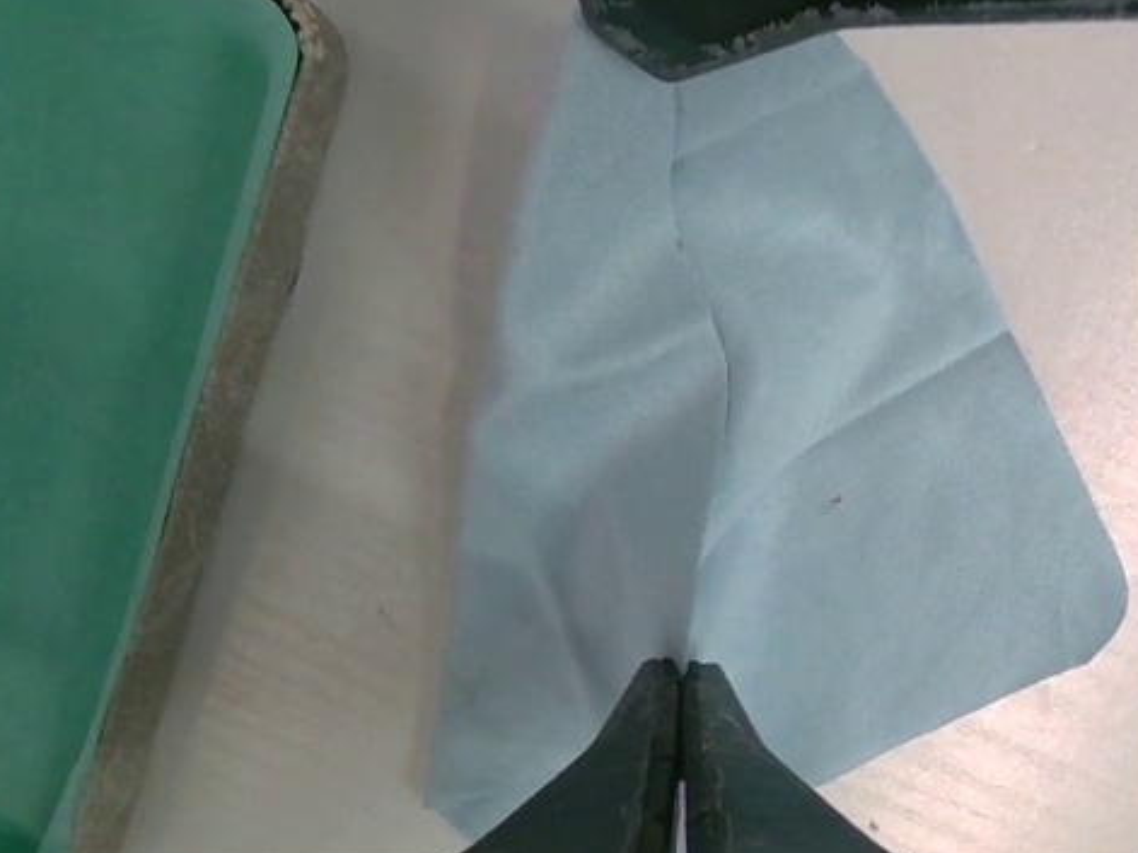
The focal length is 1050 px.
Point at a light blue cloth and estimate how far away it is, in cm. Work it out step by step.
Location: (781, 501)
Edge pixels: (475, 429), (1064, 447)
Size in pixels = sqrt((1064 - 475)^2 + (447 - 429)^2) = 589 px
True size ≈ 8.8 cm
Distance = focal length * true size / size in pixels = 1050 * 8.8 / 589 = 15.7 cm
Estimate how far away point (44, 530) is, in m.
0.17
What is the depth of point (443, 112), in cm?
15.0
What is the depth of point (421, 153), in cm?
15.2
